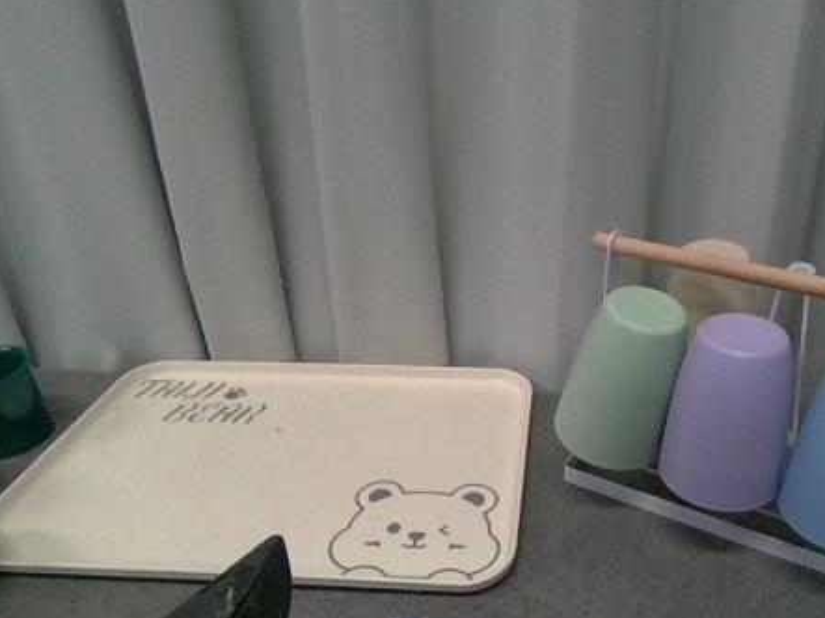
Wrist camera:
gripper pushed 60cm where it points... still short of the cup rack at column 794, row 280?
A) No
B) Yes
A
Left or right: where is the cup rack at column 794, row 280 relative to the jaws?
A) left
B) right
B
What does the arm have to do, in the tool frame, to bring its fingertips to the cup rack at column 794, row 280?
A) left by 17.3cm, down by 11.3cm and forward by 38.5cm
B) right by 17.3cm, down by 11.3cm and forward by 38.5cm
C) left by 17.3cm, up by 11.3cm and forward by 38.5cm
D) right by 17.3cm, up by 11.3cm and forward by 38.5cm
B
